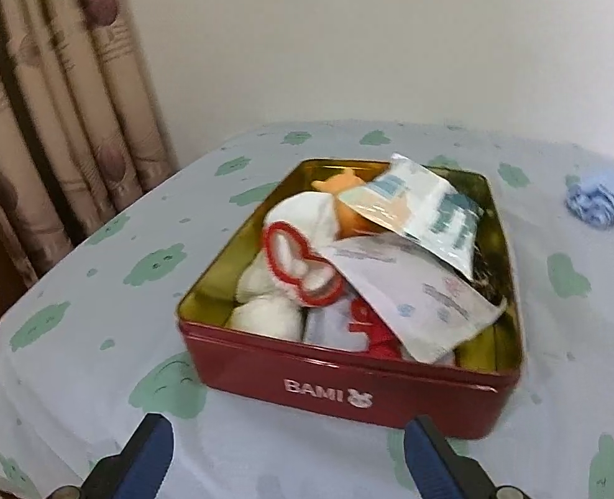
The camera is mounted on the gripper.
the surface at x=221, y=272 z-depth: 9in
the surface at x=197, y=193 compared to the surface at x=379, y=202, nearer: The surface at x=379, y=202
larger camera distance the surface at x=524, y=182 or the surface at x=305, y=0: The surface at x=305, y=0
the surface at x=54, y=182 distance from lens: 24in
